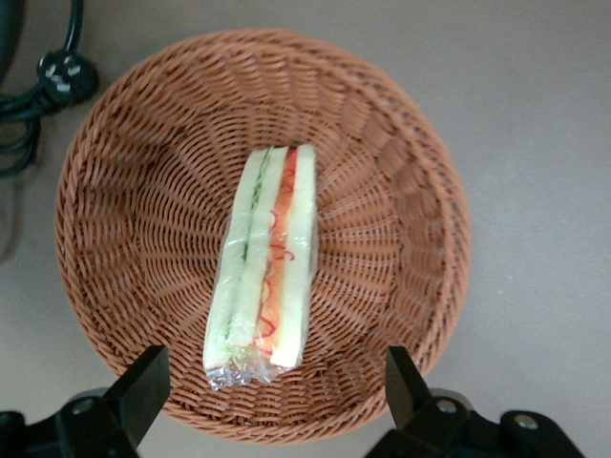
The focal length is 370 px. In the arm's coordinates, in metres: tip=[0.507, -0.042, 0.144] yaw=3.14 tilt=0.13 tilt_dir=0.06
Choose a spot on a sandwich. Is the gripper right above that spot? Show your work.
Sandwich: pixel (265, 262)
Going straight down, the gripper lands at: (293, 320)
Error right in the image ≈ -0.018 m
Error up in the image ≈ 0.027 m
Image right, in the arm's axes = (cos(yaw), sin(yaw)) = (cos(3.14), sin(3.14)) = (-1.000, 0.002)
Image up, in the arm's axes = (-sin(yaw), cos(yaw)) = (-0.002, -1.000)
Move = error right × image right + error up × image up = -0.018 × (-1.000, 0.002) + 0.027 × (-0.002, -1.000) = (0.018, -0.027) m
Goal = tip + move = (0.507, -0.042) + (0.018, -0.027) = (0.525, -0.069) m
Length of the move = √(0.018² + (-0.027)²) = 0.032 m
Lined up (within 0.02 m)? 0.032 ≥ 0.02, so no
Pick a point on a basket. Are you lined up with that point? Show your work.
Basket: pixel (401, 191)
Going straight down, the gripper lands at: (293, 320)
Error right in the image ≈ 0.065 m
Error up in the image ≈ 0.063 m
Image right, in the arm's axes = (cos(yaw), sin(yaw)) = (cos(3.14), sin(3.14)) = (-1.000, 0.002)
Image up, in the arm's axes = (-sin(yaw), cos(yaw)) = (-0.002, -1.000)
Move = error right × image right + error up × image up = 0.065 × (-1.000, 0.002) + 0.063 × (-0.002, -1.000) = (-0.065, -0.063) m
Goal = tip + move = (0.507, -0.042) + (-0.065, -0.063) = (0.442, -0.105) m
Length of the move = √((-0.065)² + (-0.063)²) = 0.091 m
Lined up (within 0.02 m)? 0.091 ≥ 0.02, so no
